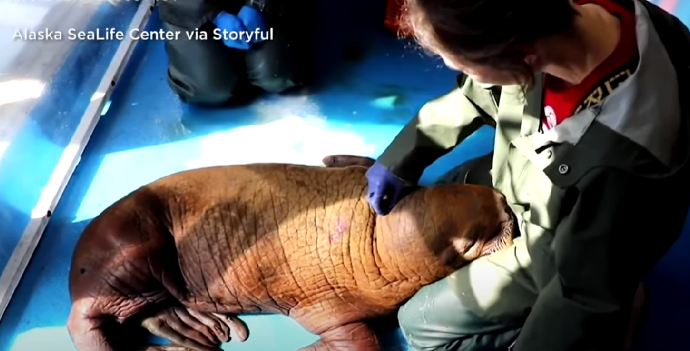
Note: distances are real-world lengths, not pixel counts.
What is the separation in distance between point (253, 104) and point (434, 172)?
719mm

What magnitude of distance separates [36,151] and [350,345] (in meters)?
1.24

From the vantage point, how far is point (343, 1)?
285 cm

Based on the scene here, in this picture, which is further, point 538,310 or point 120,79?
point 120,79

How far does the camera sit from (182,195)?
69.1 inches

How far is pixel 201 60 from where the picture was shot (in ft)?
7.86

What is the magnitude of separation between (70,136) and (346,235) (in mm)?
1183

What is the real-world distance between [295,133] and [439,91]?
1.81 feet

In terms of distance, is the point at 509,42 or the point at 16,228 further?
the point at 16,228

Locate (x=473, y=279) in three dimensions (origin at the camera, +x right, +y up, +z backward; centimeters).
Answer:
(30, -24, -161)

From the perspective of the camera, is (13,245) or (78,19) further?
(78,19)

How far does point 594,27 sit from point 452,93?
0.53 meters

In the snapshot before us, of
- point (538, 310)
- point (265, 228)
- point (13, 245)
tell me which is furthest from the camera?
point (13, 245)

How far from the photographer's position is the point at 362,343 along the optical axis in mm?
1763

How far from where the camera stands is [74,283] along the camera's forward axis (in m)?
1.73

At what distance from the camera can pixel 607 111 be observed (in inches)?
43.2

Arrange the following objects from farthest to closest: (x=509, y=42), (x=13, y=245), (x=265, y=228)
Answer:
(x=13, y=245) > (x=265, y=228) > (x=509, y=42)

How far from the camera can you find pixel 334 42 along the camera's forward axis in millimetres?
2699

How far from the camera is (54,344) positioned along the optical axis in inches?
72.7

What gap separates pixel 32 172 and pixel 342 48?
1196mm

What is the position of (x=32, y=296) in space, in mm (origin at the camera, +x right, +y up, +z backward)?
(-891, -345, -1965)

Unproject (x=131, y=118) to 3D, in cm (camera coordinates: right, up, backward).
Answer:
(-76, 21, -246)

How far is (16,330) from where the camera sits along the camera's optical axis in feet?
6.21
